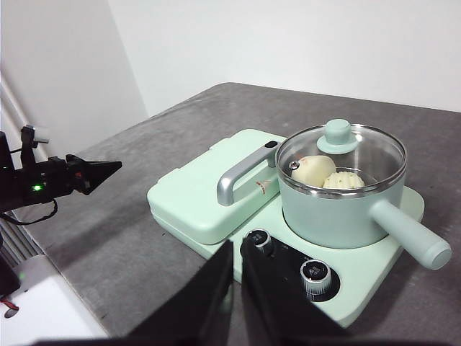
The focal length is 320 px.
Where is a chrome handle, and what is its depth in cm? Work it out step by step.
Location: (266, 153)
Edges: (217, 197), (279, 143)
Span in the image = √((279 - 217)² + (197 - 143)²) = 82 px
Actual span ≈ 12.6 cm
Distance = focal length · actual span / span in the image = 320 · 12.6 / 82 = 49.2 cm
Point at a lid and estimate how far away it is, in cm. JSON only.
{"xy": [362, 151], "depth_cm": 42.0}
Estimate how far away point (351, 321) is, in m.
0.34
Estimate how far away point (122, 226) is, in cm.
60.4
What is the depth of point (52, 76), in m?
1.43
